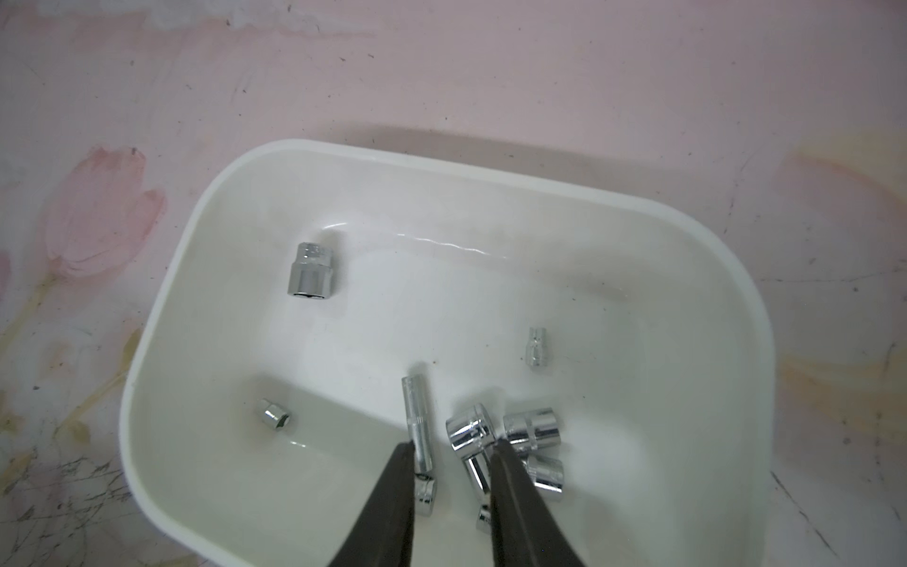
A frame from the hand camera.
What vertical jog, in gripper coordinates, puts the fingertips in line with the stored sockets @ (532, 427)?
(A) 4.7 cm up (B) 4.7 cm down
B

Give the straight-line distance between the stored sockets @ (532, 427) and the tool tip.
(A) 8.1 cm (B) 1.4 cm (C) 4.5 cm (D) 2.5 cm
A

